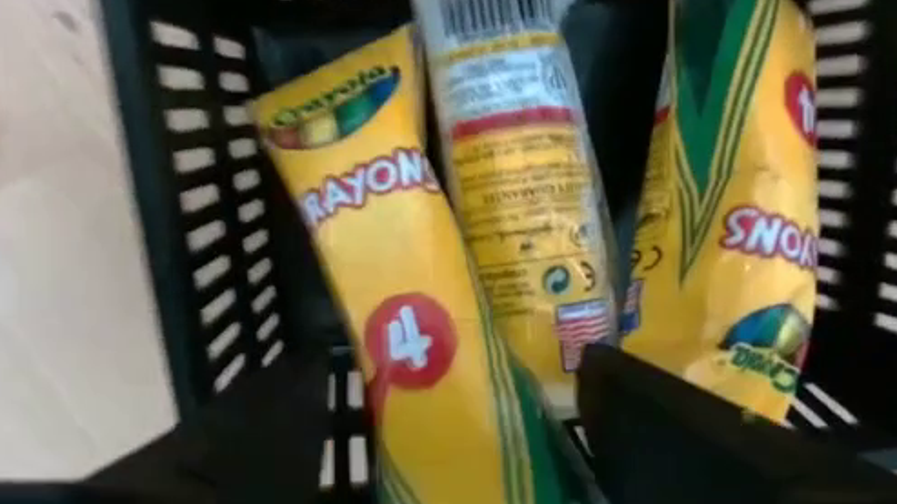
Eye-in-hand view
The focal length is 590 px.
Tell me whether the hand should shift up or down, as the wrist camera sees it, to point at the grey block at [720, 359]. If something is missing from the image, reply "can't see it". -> can't see it
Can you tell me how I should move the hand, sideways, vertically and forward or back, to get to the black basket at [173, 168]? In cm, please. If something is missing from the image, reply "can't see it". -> left 4.4 cm, up 3.7 cm, back 0.6 cm
